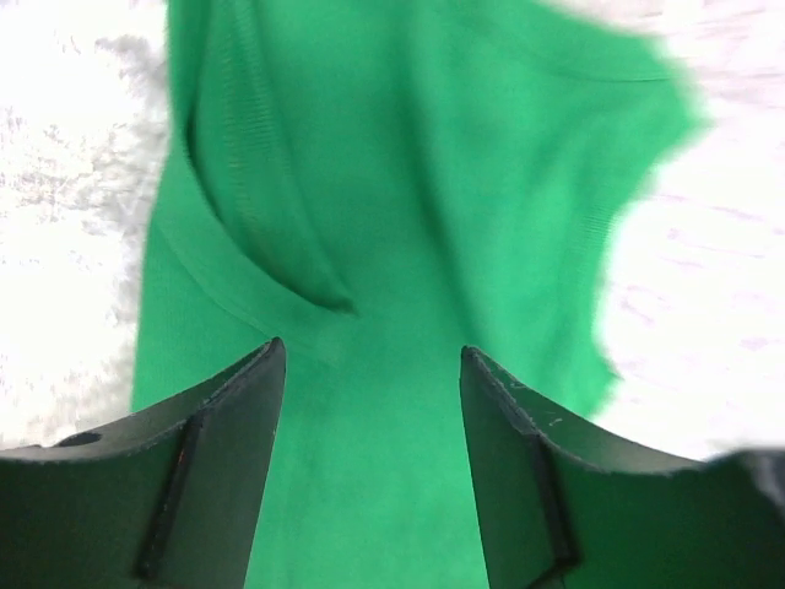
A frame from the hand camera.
> What is the separation between the fingertips and the green fabric near (396, 183)? A rough figure will do.
It measures 99 mm.
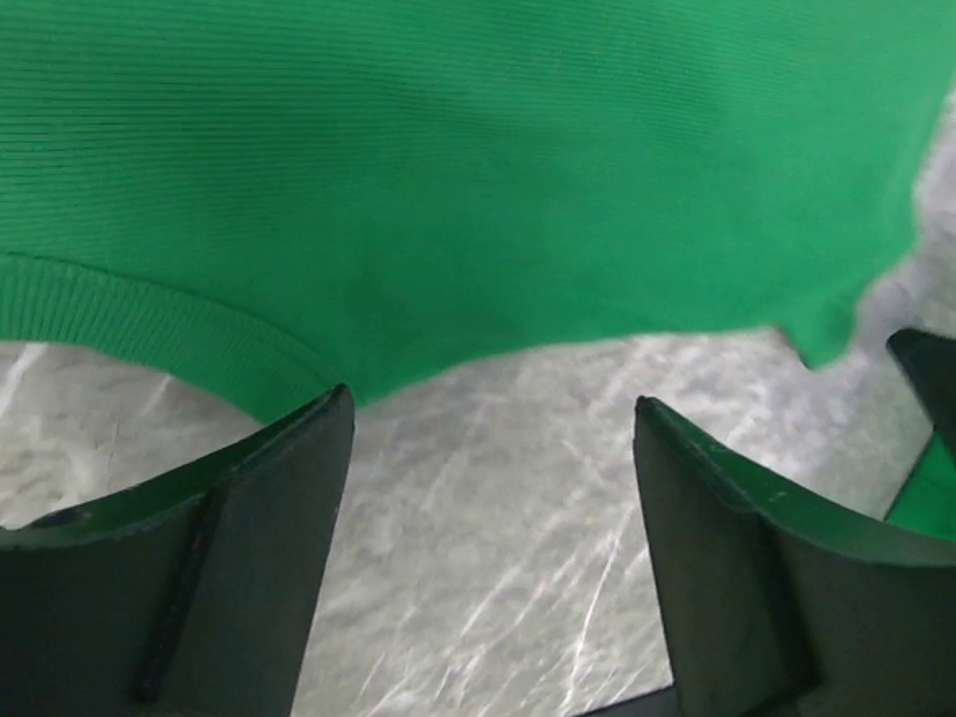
> What is the separation between the fingertips and the green fabric near (304, 164)? A rough figure will do.
It measures 75 mm.
